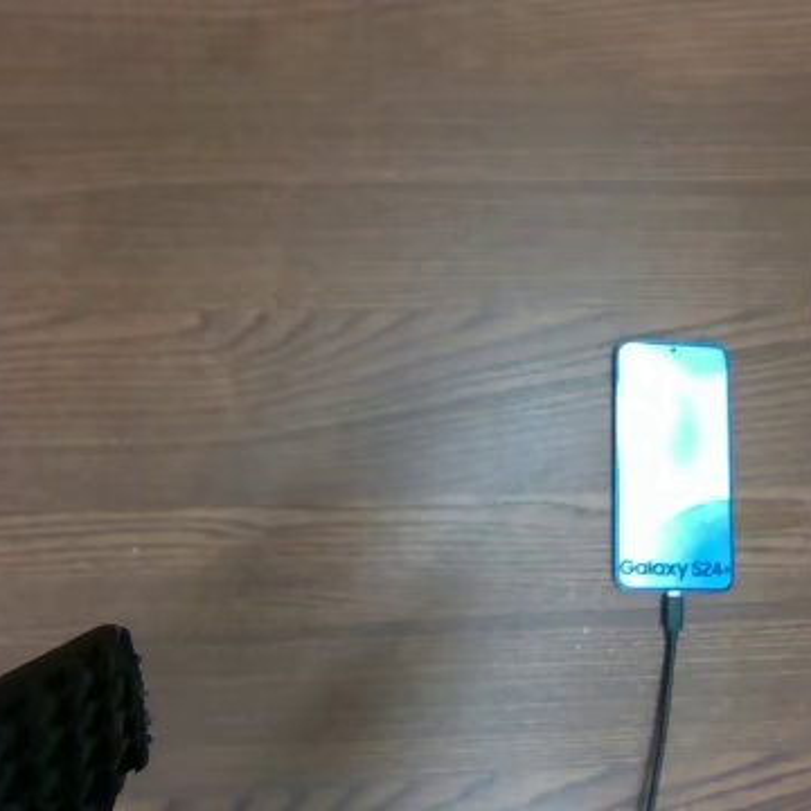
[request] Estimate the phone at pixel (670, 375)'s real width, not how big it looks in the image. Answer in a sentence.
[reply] Measured across, the phone at pixel (670, 375) comes to 8 cm.
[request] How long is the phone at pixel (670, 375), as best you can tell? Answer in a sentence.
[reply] The longest measurement of the phone at pixel (670, 375) is around 15 cm.
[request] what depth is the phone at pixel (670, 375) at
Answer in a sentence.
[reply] The distance between the lens and the phone at pixel (670, 375) is 47 cm.
